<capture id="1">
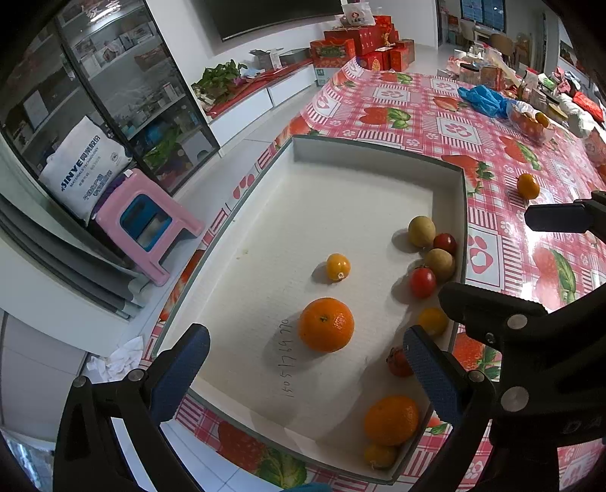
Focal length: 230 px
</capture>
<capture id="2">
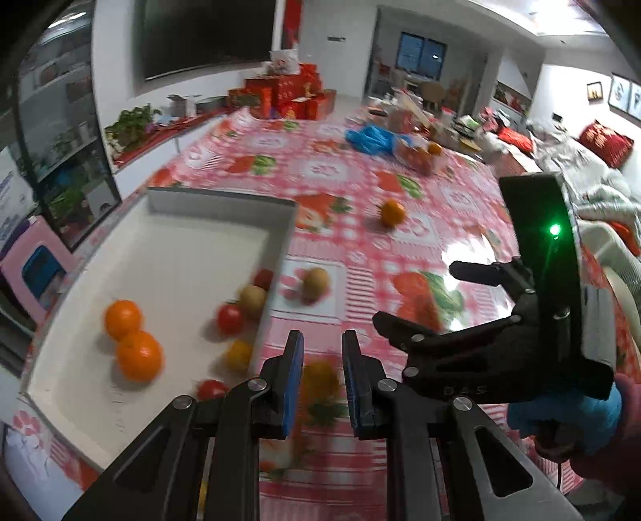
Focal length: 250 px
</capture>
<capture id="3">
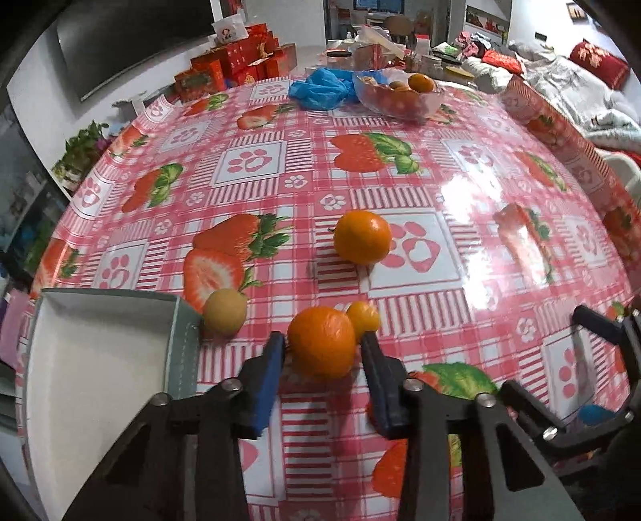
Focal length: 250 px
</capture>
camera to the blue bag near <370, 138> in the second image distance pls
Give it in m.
~0.464 metres.
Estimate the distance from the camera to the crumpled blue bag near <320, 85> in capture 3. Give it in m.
~0.273 metres.
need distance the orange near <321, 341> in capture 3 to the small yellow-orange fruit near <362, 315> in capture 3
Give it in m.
~0.035 metres.
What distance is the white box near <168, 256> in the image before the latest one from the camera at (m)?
~0.228 metres.
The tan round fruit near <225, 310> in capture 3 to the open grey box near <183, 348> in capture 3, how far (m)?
~0.033 metres.
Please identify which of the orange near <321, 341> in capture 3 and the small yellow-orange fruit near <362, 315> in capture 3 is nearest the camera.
The orange.
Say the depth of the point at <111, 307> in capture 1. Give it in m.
~0.788 metres.
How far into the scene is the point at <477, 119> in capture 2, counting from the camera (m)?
~2.022 metres.
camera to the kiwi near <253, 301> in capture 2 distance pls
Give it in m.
~0.184 metres.
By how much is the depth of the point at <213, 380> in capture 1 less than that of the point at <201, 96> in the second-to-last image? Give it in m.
1.332 metres.
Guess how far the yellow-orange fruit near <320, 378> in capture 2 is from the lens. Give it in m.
~0.174 metres.
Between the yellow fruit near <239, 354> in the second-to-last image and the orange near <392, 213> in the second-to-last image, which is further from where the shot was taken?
The orange.
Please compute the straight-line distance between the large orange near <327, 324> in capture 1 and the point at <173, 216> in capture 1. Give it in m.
~1.005 metres.
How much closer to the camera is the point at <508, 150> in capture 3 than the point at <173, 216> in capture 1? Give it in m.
0.678 metres.
